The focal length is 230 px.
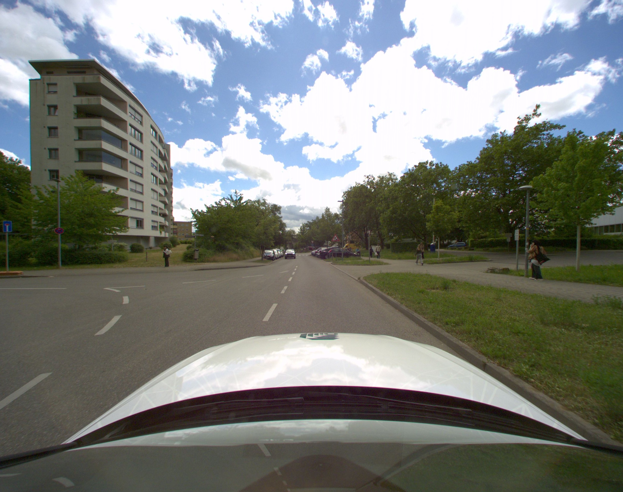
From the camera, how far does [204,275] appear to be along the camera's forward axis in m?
13.6

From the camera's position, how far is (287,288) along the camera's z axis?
8.69 metres

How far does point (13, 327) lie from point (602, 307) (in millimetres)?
12323

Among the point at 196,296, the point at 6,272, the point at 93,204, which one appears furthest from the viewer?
the point at 93,204

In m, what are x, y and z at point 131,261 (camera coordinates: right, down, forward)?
(-16.09, 1.48, 20.29)

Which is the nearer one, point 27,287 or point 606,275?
point 606,275

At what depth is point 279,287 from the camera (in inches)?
352

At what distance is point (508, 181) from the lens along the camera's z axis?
22780 mm

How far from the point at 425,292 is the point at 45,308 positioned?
34.3ft

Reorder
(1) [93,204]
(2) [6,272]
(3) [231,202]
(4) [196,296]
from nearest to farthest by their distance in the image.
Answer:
(4) [196,296] < (2) [6,272] < (1) [93,204] < (3) [231,202]

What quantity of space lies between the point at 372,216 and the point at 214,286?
4512 centimetres

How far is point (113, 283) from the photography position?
1088cm

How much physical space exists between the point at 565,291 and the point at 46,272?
83.9ft

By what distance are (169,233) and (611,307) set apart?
228 ft

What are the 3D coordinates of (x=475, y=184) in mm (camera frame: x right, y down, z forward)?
(17448, -6501, 25449)

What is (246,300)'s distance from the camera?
675 centimetres

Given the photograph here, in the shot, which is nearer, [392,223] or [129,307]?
[129,307]

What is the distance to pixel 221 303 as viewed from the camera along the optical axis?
654 cm

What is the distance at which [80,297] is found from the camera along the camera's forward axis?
7762 mm

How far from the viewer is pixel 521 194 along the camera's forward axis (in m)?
22.7

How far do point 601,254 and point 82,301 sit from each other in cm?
3475

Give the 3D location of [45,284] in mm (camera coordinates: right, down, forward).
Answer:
(-12654, 1831, 10889)

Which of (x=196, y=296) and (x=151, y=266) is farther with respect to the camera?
(x=151, y=266)
